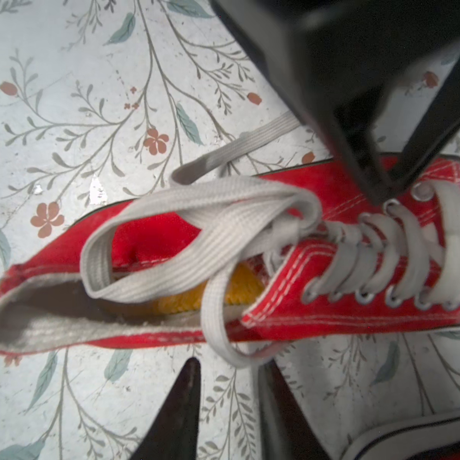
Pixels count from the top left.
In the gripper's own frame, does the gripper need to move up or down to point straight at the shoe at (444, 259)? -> up
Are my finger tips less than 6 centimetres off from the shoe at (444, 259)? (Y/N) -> N
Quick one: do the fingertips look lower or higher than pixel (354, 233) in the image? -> lower
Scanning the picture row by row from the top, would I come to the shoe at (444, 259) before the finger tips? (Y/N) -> Y
